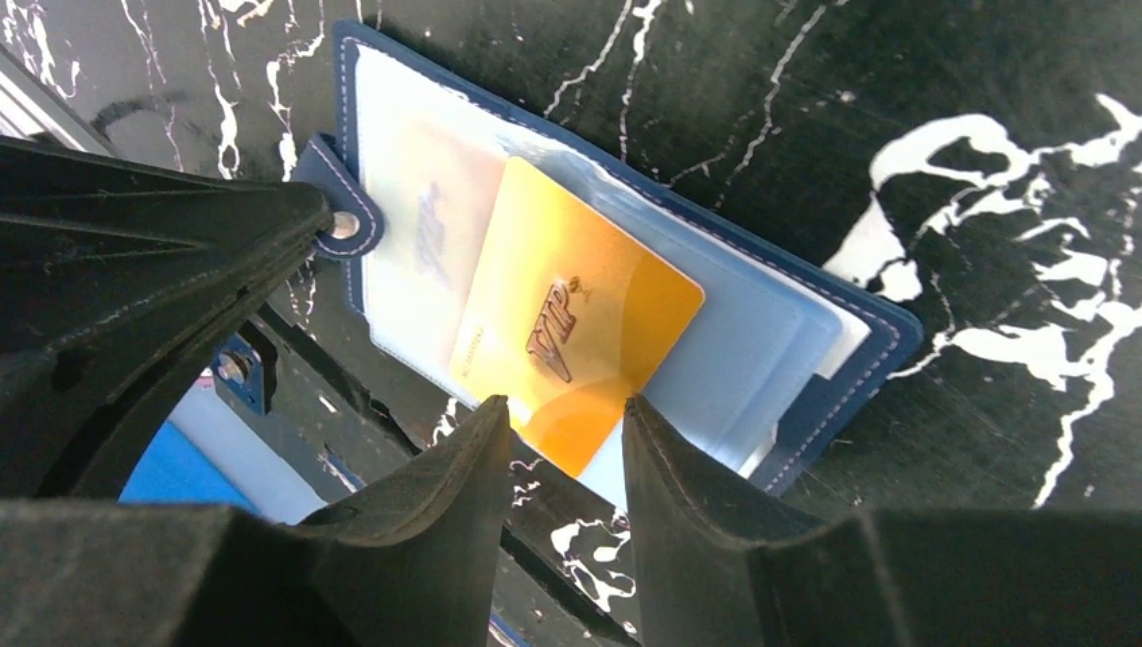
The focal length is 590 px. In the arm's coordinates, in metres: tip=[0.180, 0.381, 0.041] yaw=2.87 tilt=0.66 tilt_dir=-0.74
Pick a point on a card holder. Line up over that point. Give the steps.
Card holder: pixel (795, 343)
Where the gripper would land: (569, 373)
Offset right in the picture ~ 0.052 m
Offset up in the picture ~ 0.028 m
Picture right, in the arm's axes = (cos(yaw), sin(yaw)) = (cos(2.87), sin(2.87)) = (-0.963, 0.268)
Picture up, in the arm's axes = (-sin(yaw), cos(yaw)) = (-0.268, -0.963)
Move = offset right * picture right + offset up * picture up = 0.052 * (-0.963, 0.268) + 0.028 * (-0.268, -0.963) = (-0.058, -0.013) m
Goal = tip + move = (0.180, 0.381) + (-0.058, -0.013) = (0.122, 0.368) m
Distance to move = sqrt((-0.058)**2 + (-0.013)**2) = 0.059 m
Lined up already (within 0.02 m)? 0.059 >= 0.02, so no
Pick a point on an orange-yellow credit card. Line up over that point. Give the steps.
Orange-yellow credit card: pixel (581, 309)
Where the gripper would land: (569, 373)
Offset right in the picture ~ 0.003 m
Offset up in the picture ~ 0.022 m
Picture right, in the arm's axes = (cos(yaw), sin(yaw)) = (cos(2.87), sin(2.87)) = (-0.963, 0.268)
Picture up, in the arm's axes = (-sin(yaw), cos(yaw)) = (-0.268, -0.963)
Move = offset right * picture right + offset up * picture up = 0.003 * (-0.963, 0.268) + 0.022 * (-0.268, -0.963) = (-0.009, -0.020) m
Goal = tip + move = (0.180, 0.381) + (-0.009, -0.020) = (0.171, 0.361) m
Distance to move = sqrt((-0.009)**2 + (-0.020)**2) = 0.022 m
Lined up already (within 0.02 m)? 0.022 >= 0.02, so no
